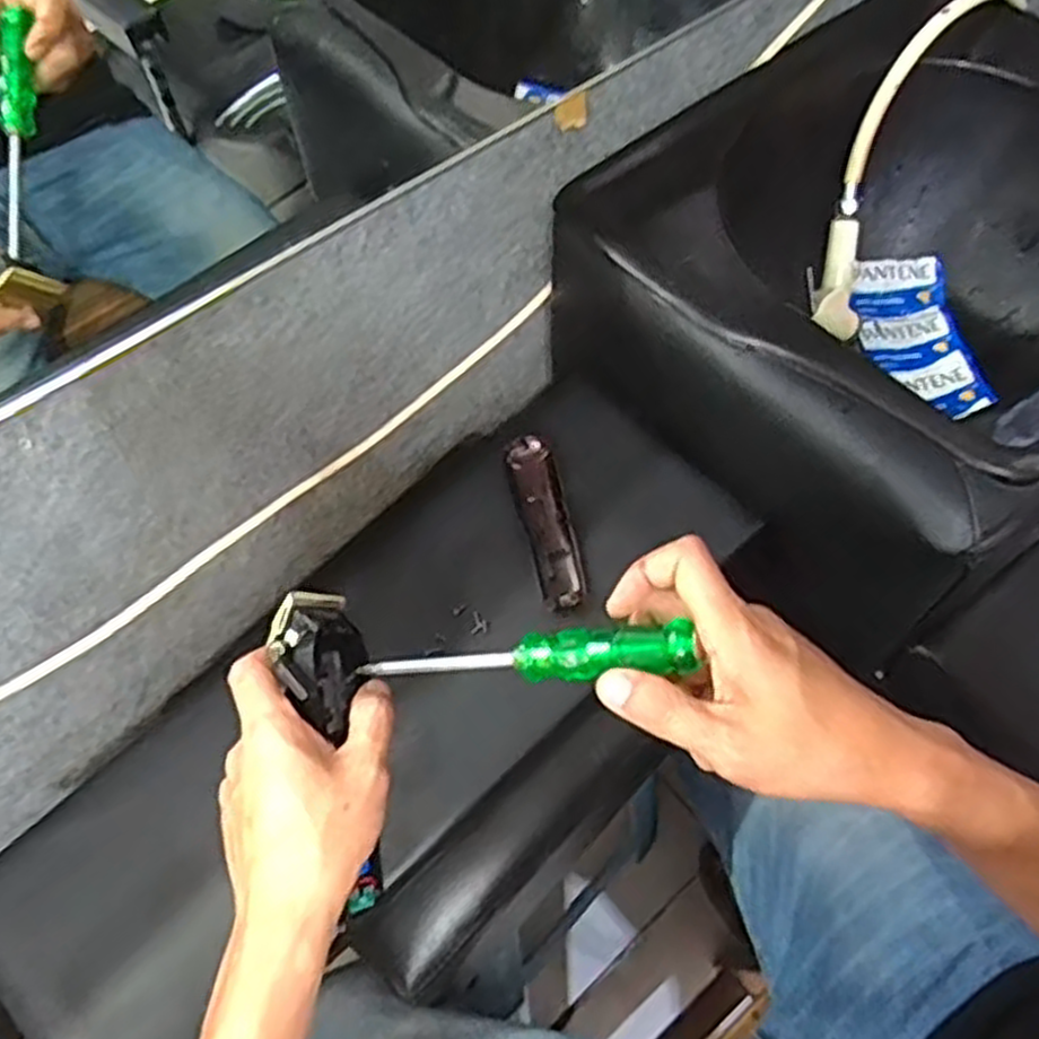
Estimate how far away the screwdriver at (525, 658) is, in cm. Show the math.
Edges: (357, 669), (702, 653)
Real span across the view ≈ 17.2 cm
Span in the image = √((702 − 357)² + (669 − 653)²) = 345 px
Focal length ≈ 880 px
Distance from the camera = focal length × real span / span in the image = 880 × 17.2 / 345 = 43.9 cm
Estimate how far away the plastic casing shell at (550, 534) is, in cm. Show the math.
Edges: (521, 435), (572, 611)
Real span across the view ≈ 14.2 cm
Span in the image = √((572 − 521)² + (611 − 435)²) = 183 px
Distance from the camera = focal length × real span / span in the image = 880 × 14.2 / 183 = 68.3 cm
